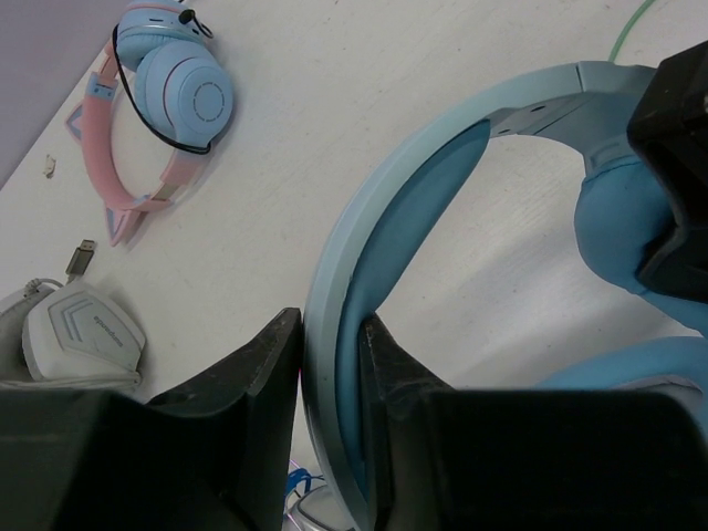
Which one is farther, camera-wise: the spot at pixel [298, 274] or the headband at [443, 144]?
The spot at pixel [298, 274] is the more distant one.
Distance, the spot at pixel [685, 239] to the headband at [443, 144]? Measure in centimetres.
About 8.1 centimetres apart.
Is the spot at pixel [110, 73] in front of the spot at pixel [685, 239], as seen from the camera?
No.
